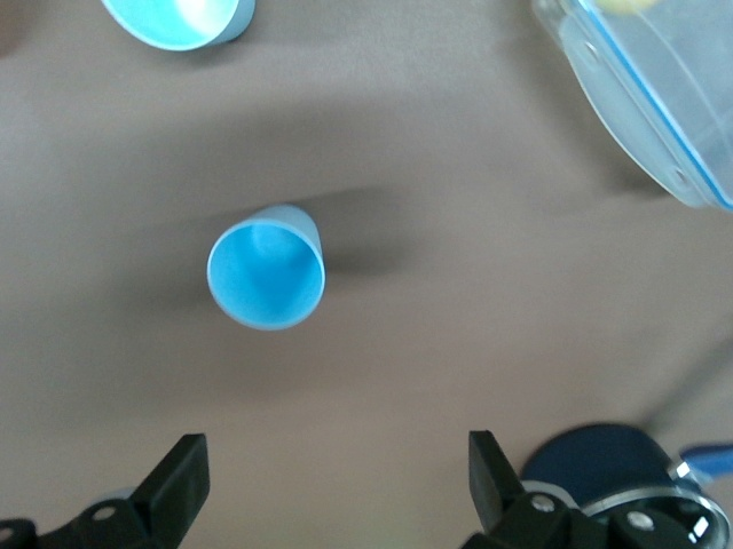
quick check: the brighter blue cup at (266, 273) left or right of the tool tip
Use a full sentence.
With respect to the fingers, the brighter blue cup at (266, 273) is located on the left.
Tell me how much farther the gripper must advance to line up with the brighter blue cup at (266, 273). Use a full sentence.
The forward offset of the brighter blue cup at (266, 273) from the gripper's fingertips along the tool axis is 0.203 m.
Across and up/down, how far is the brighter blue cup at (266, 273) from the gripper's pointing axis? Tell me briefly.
Move 0.071 m to the left and 0.038 m up.
